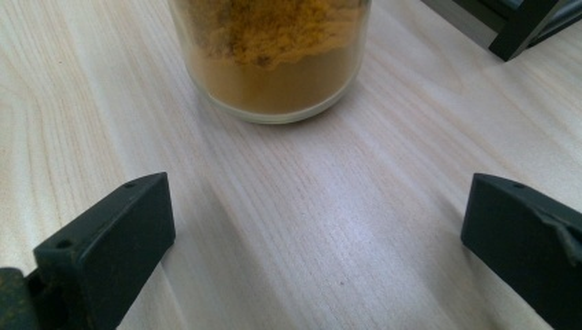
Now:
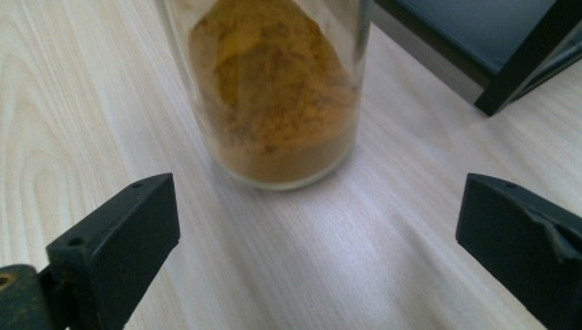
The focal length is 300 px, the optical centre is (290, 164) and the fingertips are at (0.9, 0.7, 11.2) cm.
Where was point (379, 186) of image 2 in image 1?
[384, 127]
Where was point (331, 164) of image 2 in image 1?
[331, 95]
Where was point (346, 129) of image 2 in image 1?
[351, 44]
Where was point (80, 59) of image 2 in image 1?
out of view
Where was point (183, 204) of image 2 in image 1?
[160, 141]
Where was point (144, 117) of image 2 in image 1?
[121, 52]
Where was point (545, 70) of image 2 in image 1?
[561, 16]
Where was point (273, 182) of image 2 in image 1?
[264, 112]
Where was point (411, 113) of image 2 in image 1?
[419, 55]
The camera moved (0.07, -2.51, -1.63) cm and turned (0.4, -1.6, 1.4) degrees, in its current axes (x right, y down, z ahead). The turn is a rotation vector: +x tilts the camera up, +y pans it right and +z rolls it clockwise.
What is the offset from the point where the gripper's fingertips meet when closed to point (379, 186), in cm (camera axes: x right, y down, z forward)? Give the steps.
Match in image 1: (384, 127)
Lens distortion: small
Without the rotation = (384, 127) rotated by (-0.4, 1.6, -1.4) degrees = (392, 126)
Disparity in y = 126 - 186 = -60 px
Pixels from centre = 126 - 164 = -38 px
Depth = (focal length * move down - pixels from centre * move ahead) / disparity = (300 * (-2.51) - (-38) * (-1.63)) / (-60) = (-753 - 61.94) / (-60) = -814.94 / (-60) = 13.6 cm
Right of the camera = (x - centre x) * depth / focal length = (379 - 290) * 13.6 / 300 = 4.0 cm
Down from the camera = (y - centre y) * depth / focal length = (186 - 164) * 13.6 / 300 = 1.0 cm
Offset = (right, down, depth) - fingertips = (4.0, 1.0, 13.6) - (0.9, 0.7, 11.2) = (3.1, 0.3, 2.4) cm
Would closing now pinch that exact spot? no
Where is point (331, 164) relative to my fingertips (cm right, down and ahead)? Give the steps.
Match in image 1: (331, 95)
Lens distortion: small
Without the rotation = (331, 95) rotated by (-0.4, 1.6, -1.4) degrees = (338, 96)
Disparity in y = 96 - 164 = -68 px
Pixels from centre = 96 - 164 = -68 px
Depth = (focal length * move down - pixels from centre * move ahead) / disparity = (300 * (-2.51) - (-68) * (-1.63)) / (-68) = (-753 - 110.84) / (-68) = -863.84 / (-68) = 12.7 cm
Right of the camera = (x - centre x) * depth / focal length = (331 - 290) * 12.7 / 300 = 1.7 cm
Down from the camera = (y - centre y) * depth / focal length = (164 - 164) * 12.7 / 300 = 0.0 cm
Offset = (right, down, depth) - fingertips = (1.7, 0.0, 12.7) - (0.9, 0.7, 11.2) = (0.8, -0.7, 1.5) cm
Would closing now pinch that exact spot? no
